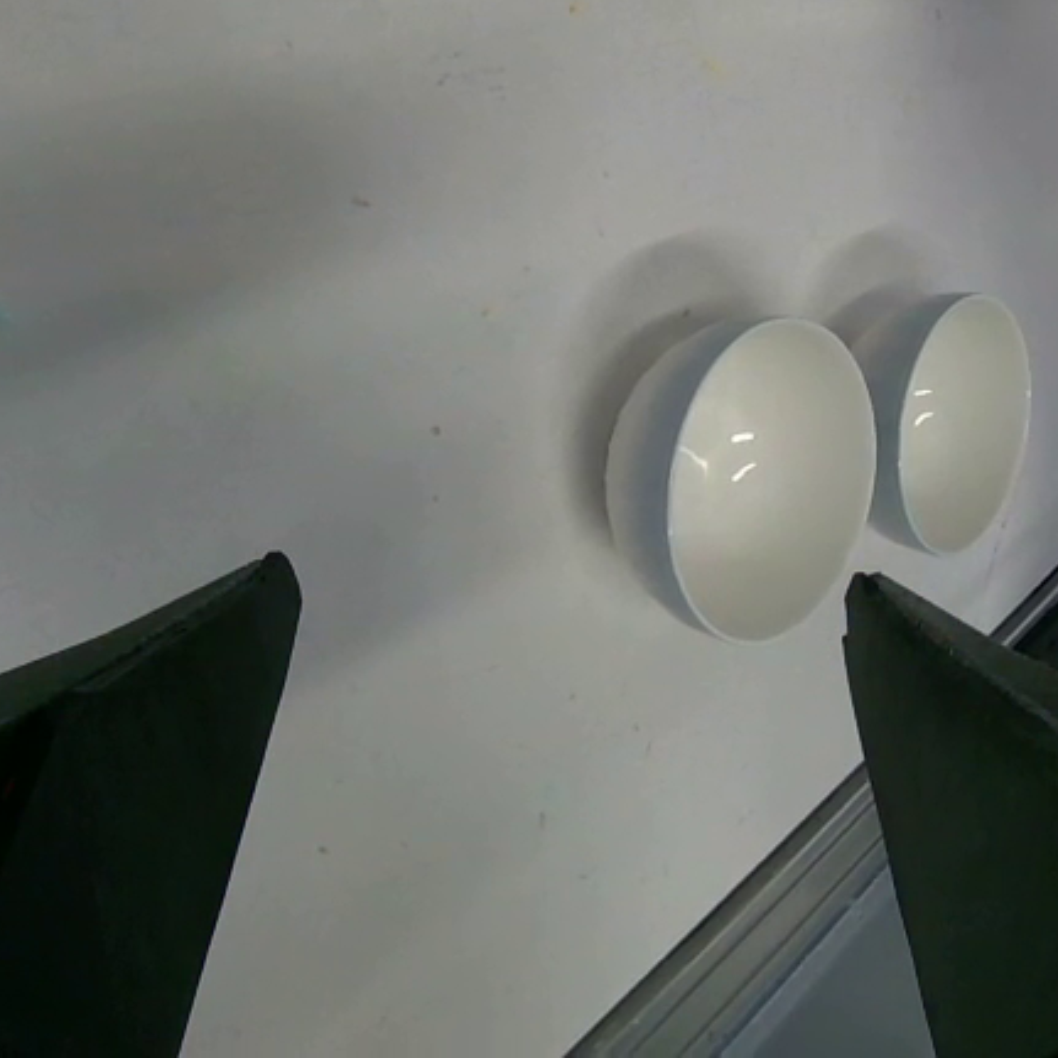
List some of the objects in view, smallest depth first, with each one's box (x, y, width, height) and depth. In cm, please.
1. white bowl: [606, 319, 270, 324]; 40.9 cm
2. white bowl: [854, 295, 177, 260]; 46.7 cm

